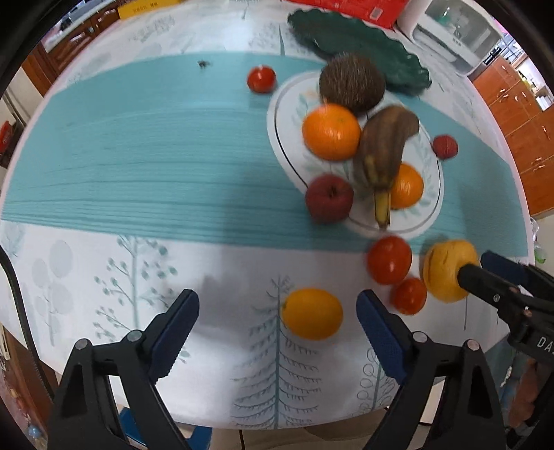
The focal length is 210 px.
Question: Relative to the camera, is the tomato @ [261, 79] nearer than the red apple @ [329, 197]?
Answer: no

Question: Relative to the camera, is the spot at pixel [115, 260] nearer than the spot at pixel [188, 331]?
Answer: no

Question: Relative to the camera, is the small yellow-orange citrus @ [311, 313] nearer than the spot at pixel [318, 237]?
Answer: yes

